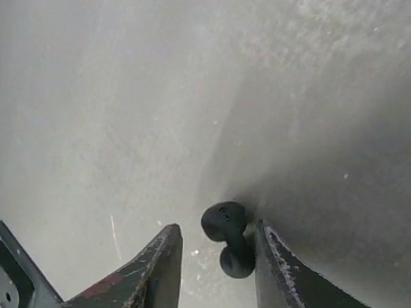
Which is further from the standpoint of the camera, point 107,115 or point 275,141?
point 107,115

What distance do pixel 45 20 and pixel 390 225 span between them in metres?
0.174

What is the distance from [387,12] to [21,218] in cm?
23.1

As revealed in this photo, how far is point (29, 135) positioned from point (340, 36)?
0.177 metres

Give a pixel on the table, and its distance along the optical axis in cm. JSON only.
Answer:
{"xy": [377, 69], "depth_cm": 11.5}

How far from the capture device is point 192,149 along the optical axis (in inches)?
6.45

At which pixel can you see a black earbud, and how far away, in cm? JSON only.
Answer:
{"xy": [228, 241], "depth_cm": 14.7}

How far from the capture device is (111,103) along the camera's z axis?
0.190 meters

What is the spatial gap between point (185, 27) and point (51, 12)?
82 millimetres

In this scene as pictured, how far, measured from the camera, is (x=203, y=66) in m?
0.153

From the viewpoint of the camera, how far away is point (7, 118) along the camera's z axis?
0.250 meters

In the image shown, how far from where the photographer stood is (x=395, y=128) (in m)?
0.114

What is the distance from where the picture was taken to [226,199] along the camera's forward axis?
15.7 cm

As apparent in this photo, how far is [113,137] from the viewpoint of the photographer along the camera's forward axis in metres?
0.193

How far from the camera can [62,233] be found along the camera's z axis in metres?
0.236

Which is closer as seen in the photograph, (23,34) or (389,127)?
(389,127)

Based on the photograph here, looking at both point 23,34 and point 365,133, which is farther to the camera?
point 23,34

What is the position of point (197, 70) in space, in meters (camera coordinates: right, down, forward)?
(-0.003, -0.029, 0.156)

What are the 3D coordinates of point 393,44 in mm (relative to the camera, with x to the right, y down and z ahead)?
(48, -28, 111)
